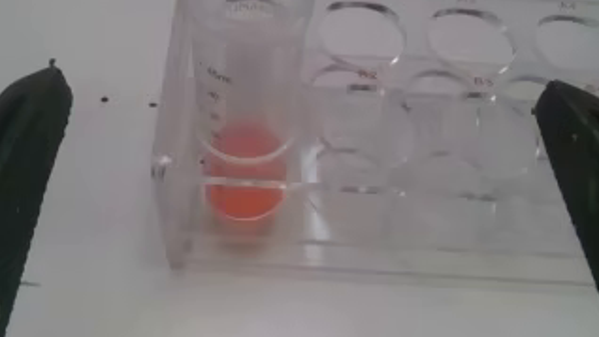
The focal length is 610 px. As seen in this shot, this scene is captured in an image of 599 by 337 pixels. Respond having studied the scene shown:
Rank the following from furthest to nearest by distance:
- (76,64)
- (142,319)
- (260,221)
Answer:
(76,64) → (260,221) → (142,319)

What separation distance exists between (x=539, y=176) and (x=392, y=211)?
5.6 cm

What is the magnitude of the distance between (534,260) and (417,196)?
0.05m

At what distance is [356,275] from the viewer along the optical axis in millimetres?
231

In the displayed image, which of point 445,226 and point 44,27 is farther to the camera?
point 44,27

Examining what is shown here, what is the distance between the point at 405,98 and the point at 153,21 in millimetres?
127

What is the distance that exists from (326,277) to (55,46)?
0.514 feet

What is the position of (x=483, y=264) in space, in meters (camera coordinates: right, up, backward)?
(0.068, -0.036, -0.238)

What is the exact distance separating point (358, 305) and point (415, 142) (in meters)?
0.06

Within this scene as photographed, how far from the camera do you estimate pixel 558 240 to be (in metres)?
0.24

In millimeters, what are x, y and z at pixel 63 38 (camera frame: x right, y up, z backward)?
(-108, 59, -268)

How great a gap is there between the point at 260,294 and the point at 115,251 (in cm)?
5.6

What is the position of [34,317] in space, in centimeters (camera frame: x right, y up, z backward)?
(-9.2, -5.2, -20.9)

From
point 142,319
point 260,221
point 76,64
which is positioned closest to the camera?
point 142,319

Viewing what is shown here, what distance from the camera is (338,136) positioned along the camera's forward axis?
8.95 inches

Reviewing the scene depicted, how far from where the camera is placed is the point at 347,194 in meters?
0.24

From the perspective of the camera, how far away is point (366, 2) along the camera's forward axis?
0.22 metres

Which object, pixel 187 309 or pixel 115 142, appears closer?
pixel 187 309

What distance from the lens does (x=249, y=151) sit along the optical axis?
184mm

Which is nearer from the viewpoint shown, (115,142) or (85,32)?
(115,142)

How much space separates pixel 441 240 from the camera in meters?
0.24

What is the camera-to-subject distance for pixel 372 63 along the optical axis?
8.54 inches

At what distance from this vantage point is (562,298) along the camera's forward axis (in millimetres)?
237
